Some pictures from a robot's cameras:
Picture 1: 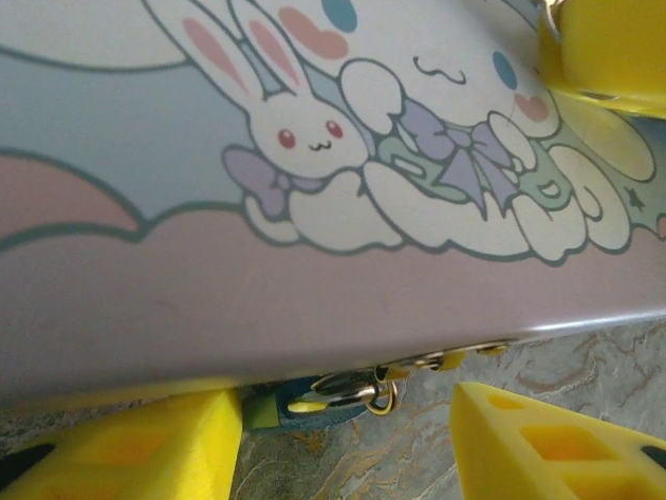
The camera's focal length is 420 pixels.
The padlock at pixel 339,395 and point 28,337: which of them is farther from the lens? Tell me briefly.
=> I think the padlock at pixel 339,395.
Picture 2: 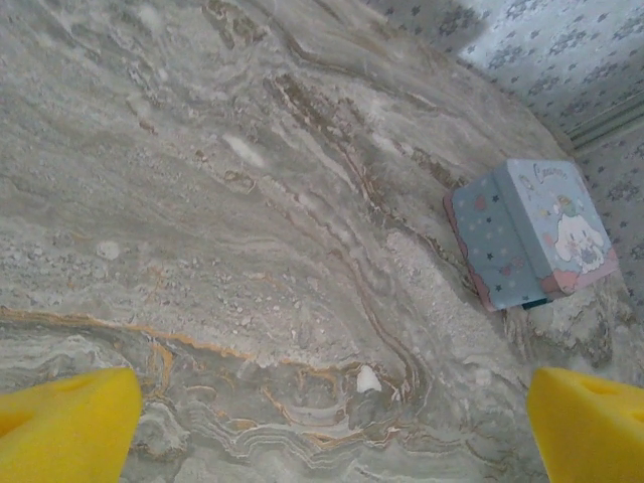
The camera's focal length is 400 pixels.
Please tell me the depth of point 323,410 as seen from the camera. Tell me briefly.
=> I'd estimate 24.2 centimeters.
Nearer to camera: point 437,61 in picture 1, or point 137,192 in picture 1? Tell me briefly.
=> Point 137,192 in picture 1, I think.
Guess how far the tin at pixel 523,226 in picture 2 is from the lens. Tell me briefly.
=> Estimated at 34.0 centimeters.
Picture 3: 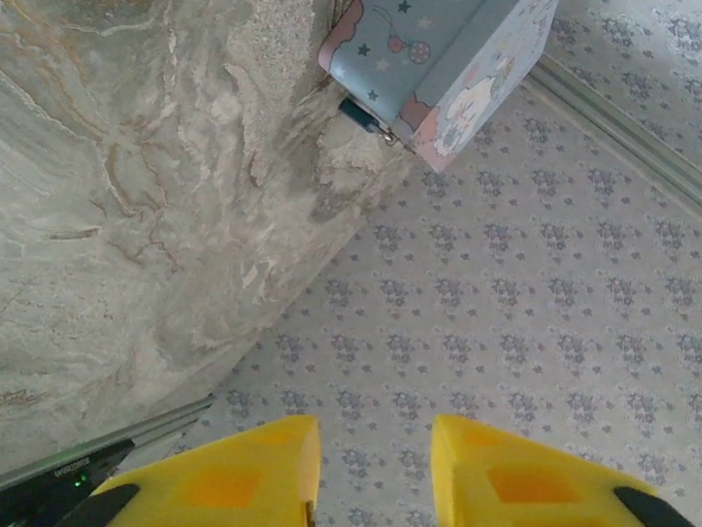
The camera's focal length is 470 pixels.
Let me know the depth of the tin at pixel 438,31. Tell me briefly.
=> It's 23.9 centimeters away.
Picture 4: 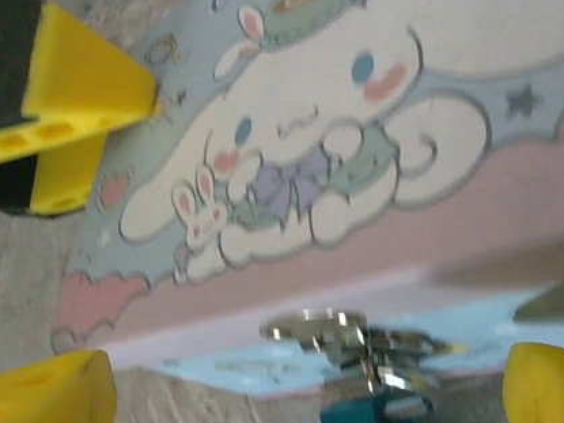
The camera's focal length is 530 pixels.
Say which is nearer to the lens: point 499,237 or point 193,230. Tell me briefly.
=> Point 499,237 is closest.
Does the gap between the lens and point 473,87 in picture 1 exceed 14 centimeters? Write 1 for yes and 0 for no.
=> 0
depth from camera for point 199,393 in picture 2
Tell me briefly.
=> The depth is 20.3 centimeters.
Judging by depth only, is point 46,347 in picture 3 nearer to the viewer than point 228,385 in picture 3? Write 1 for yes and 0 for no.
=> 1
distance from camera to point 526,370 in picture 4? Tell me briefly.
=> It's 8.6 centimeters away.
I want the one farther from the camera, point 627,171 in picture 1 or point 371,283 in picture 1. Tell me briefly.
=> Point 627,171 in picture 1.
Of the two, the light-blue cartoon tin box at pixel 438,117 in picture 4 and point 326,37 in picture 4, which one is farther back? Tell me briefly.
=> Point 326,37 in picture 4.
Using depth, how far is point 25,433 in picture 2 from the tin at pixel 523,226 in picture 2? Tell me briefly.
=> Approximately 35.5 centimeters.
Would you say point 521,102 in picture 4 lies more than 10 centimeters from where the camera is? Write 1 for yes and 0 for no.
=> 0
